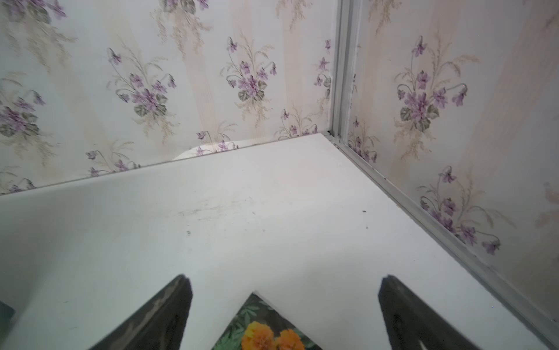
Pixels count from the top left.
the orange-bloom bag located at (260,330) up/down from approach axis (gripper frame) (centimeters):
down by 10.5
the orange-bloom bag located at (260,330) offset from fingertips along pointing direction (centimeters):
3.5
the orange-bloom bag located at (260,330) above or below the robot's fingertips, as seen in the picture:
below
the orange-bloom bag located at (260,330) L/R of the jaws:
left
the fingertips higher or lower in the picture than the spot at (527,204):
lower
